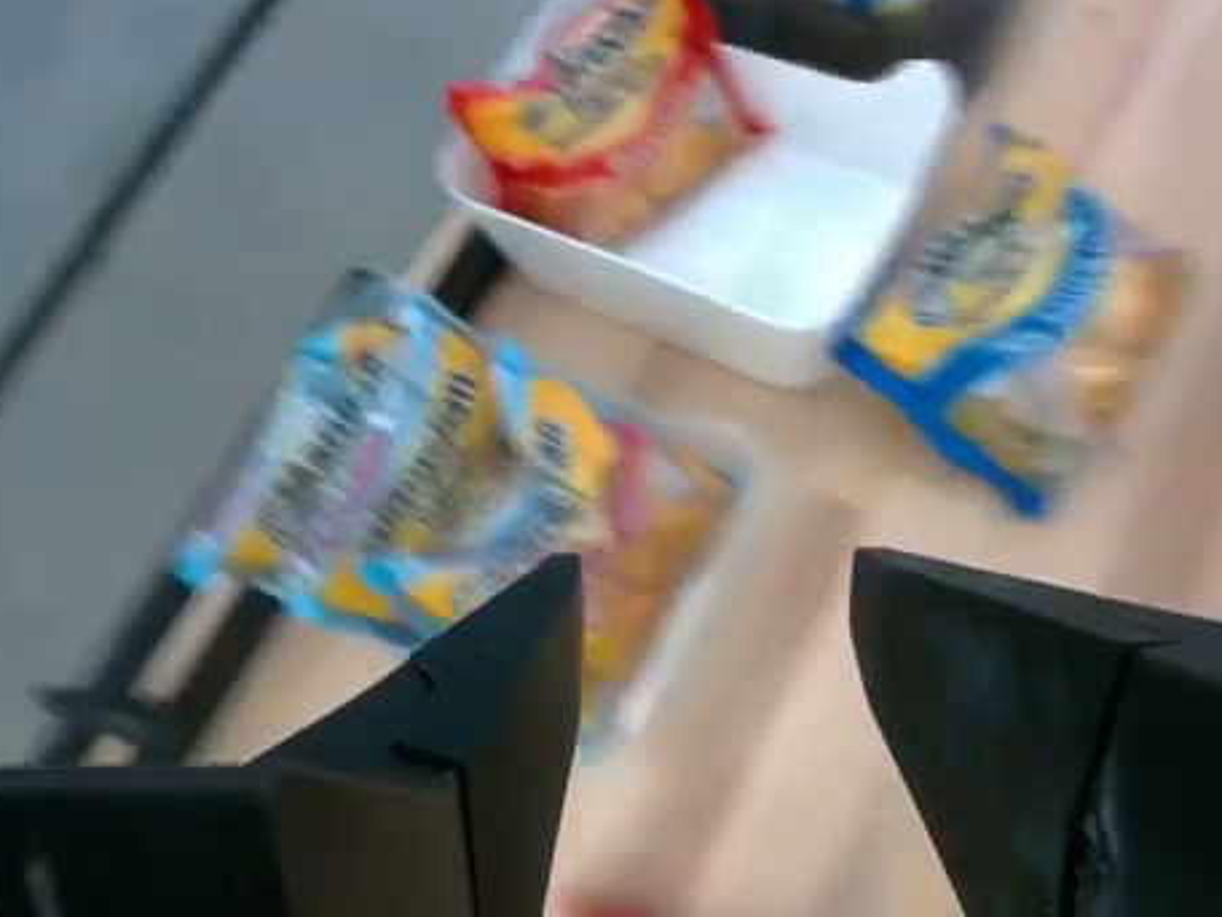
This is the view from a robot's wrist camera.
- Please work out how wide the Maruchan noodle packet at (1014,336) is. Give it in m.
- 0.104 metres
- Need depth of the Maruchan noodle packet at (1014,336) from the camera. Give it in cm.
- 34.8 centimetres
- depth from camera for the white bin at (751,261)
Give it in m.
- 0.432 metres
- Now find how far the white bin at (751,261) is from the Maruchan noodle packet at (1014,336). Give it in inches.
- 5.3 inches
